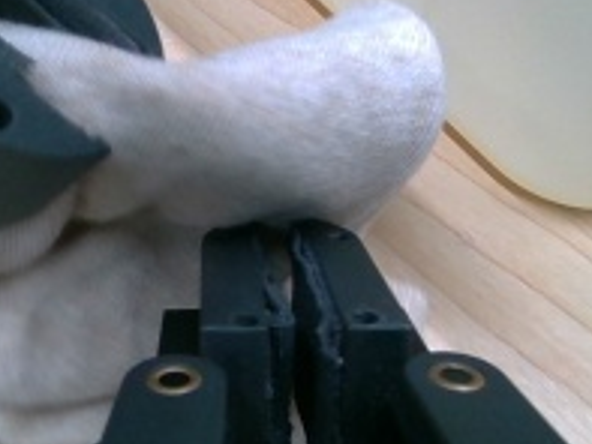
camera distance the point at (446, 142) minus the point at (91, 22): 9.0 centimeters.
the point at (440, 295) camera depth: 13.7 centimeters.
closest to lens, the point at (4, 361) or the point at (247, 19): The point at (4, 361).
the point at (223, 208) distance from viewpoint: 8.2 centimeters.
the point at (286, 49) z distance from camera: 7.5 centimeters.
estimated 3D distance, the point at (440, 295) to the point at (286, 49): 7.7 centimeters.
